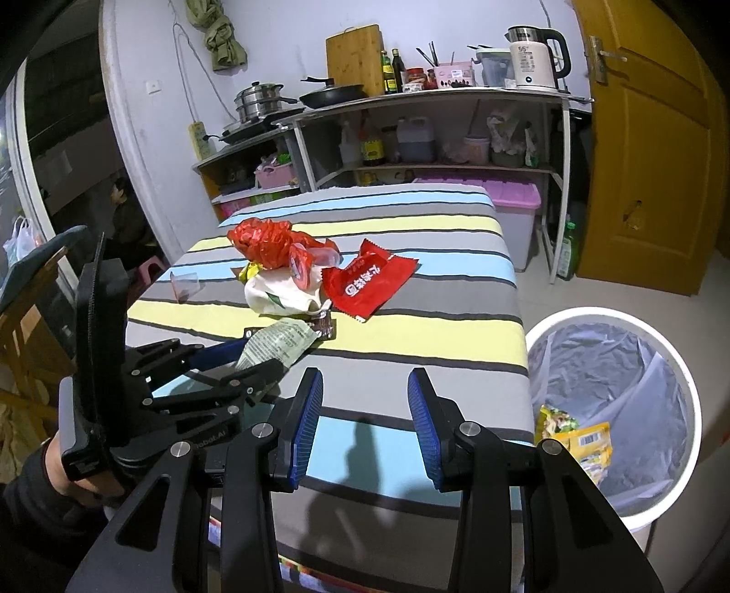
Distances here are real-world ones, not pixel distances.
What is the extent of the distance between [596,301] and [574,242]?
9.70 inches

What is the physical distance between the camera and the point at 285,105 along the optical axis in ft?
3.725

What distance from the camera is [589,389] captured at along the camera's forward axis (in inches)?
11.14

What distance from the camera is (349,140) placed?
1.167 meters

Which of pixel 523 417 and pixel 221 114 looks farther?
pixel 221 114

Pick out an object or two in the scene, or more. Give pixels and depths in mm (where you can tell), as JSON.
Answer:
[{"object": "white trash bin", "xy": [685, 387]}, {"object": "yellow wrapper", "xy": [584, 442], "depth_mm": 243}, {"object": "pink-lidded storage box", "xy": [516, 205], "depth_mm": 832}, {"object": "wooden door", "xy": [662, 137]}]

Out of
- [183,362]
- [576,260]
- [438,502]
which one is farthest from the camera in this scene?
[576,260]

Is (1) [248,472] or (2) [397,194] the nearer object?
(1) [248,472]

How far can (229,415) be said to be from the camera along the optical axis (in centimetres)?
13.4

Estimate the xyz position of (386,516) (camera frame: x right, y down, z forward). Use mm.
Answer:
(13, 113, 119)

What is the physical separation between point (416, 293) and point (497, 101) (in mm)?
1036

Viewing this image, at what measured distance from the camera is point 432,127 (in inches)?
41.31

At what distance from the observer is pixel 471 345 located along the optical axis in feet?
0.654

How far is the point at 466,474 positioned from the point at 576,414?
389 mm

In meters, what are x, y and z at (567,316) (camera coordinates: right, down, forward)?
(0.221, 0.011, 0.245)

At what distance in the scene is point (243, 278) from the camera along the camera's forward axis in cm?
30.2

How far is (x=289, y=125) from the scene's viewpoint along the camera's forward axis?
95.9 cm

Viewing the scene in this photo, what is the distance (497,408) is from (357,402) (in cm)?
9.4
